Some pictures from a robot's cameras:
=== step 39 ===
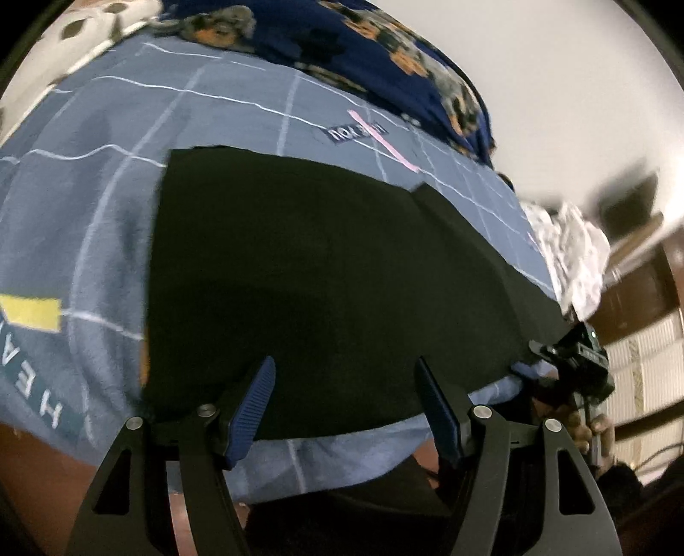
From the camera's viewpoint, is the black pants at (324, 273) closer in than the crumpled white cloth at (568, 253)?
yes
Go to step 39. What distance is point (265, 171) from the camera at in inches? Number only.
5.9
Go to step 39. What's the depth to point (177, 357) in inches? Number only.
4.1
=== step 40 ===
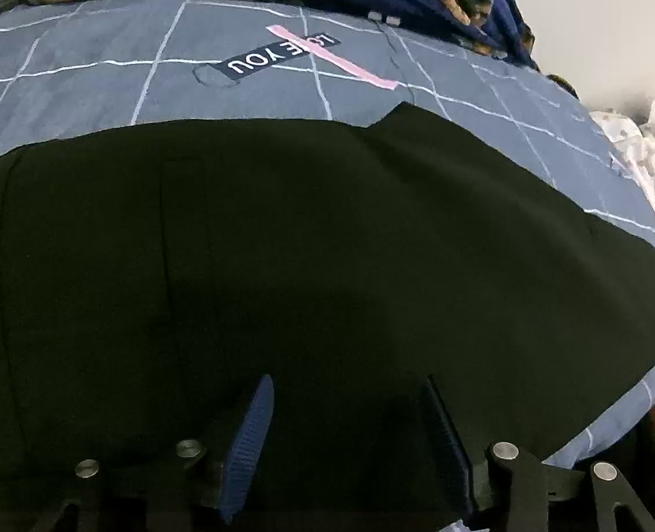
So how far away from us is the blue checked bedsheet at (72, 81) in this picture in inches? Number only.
7.1
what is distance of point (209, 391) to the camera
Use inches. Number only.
4.2
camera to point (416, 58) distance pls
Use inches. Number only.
13.6
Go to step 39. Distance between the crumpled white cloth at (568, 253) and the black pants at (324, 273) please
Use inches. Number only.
52.9
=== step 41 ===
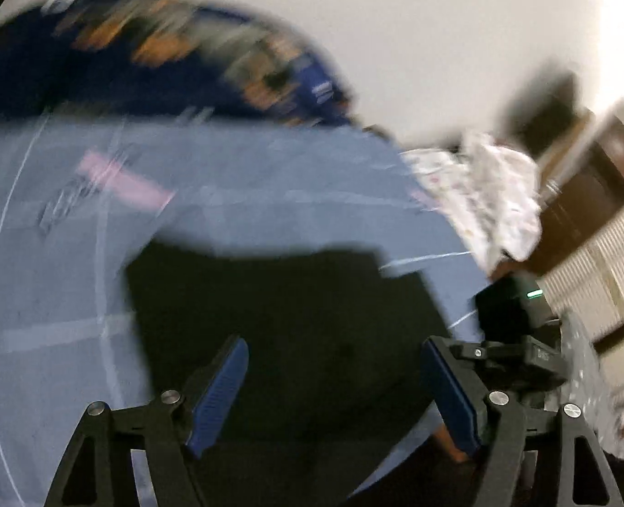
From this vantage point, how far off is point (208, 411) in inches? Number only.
2.9
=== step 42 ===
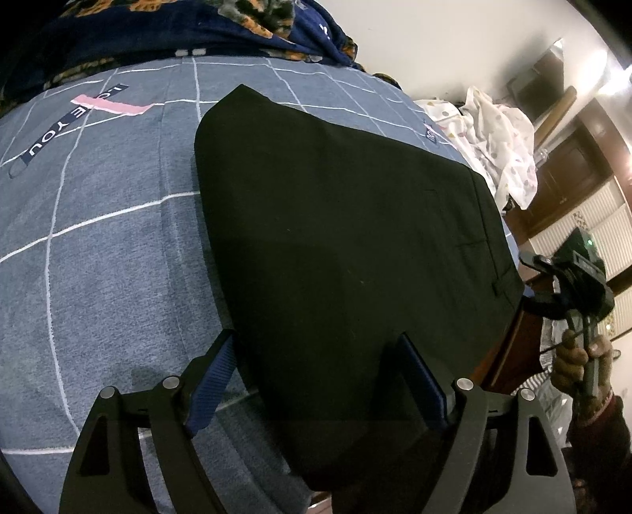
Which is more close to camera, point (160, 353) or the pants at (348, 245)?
point (160, 353)
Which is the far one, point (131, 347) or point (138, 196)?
point (138, 196)
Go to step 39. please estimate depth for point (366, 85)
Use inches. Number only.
13.8
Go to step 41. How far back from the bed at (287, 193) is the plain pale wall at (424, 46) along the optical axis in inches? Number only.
8.8
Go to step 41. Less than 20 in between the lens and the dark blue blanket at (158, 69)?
yes
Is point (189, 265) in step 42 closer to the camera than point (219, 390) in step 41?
no
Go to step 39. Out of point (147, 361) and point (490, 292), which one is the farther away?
point (490, 292)
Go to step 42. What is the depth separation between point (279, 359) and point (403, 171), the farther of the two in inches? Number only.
3.2
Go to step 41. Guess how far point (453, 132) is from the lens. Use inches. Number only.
40.9
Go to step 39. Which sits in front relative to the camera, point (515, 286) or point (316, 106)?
point (316, 106)
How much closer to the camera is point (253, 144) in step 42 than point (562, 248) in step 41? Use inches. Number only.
103.2
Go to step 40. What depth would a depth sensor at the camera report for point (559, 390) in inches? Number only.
6.7
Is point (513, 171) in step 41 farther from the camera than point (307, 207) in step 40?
yes
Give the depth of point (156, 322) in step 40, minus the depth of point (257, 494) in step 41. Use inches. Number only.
-1.4
